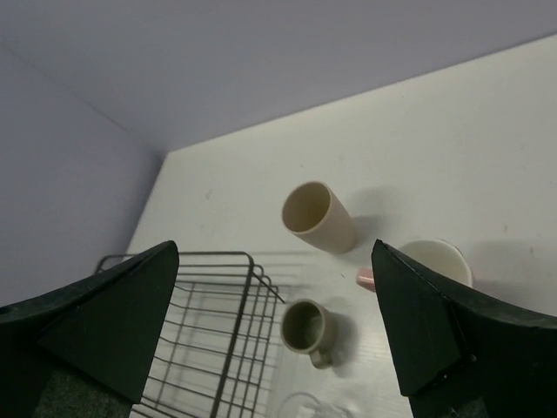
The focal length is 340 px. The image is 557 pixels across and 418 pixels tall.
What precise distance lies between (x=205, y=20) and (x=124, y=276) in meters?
0.583

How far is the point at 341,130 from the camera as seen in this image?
630mm

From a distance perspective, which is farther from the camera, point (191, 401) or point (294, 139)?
point (294, 139)

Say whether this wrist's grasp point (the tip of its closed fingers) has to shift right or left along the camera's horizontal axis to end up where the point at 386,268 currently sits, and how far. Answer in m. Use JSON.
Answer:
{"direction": "right", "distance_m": 0.043}

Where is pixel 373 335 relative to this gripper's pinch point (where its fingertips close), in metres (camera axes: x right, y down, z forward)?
(0.116, 0.142, 0.276)

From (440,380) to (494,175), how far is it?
1.404 ft

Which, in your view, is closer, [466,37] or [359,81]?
[466,37]

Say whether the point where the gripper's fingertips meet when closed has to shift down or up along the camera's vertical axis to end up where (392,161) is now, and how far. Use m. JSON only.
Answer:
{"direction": "up", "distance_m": 0.090}

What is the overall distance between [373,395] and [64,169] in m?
0.806

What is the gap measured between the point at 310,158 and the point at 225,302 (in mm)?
300

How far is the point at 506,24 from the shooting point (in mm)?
485

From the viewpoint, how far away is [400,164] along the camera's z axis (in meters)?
0.522

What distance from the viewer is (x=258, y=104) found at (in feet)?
2.402

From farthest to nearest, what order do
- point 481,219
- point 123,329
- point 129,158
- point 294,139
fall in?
point 129,158 > point 294,139 > point 481,219 > point 123,329

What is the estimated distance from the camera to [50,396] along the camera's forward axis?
7.2cm

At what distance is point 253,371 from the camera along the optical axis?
0.496 m

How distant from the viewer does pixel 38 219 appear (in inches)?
29.35

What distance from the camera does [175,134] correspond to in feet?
2.937

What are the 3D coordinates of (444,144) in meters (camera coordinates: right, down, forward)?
(0.232, -0.090, 0.496)

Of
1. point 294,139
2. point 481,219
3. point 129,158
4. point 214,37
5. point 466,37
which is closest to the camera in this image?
point 481,219

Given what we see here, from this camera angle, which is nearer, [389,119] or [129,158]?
[389,119]

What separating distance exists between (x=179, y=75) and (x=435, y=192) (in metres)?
0.543

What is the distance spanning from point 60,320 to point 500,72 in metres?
0.605

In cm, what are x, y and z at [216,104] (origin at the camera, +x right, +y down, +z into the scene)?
(-15.3, -22.8, 75.5)

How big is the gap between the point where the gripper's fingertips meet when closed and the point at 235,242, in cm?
51.0

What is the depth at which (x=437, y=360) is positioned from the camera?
84mm

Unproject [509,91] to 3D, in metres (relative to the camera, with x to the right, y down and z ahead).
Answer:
(0.317, -0.164, 0.478)
